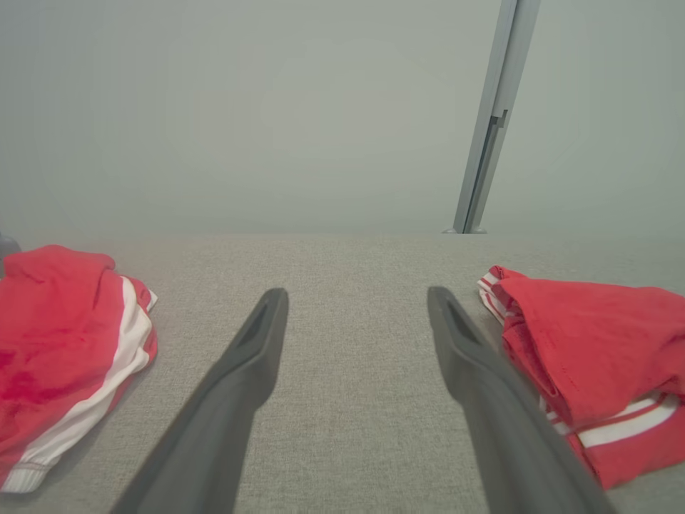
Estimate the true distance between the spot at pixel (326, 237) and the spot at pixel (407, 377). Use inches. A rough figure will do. Approx. 10 in
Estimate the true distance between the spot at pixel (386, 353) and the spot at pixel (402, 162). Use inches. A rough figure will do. Approx. 21 in
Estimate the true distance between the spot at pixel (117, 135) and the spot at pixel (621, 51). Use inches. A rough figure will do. Approx. 38 in
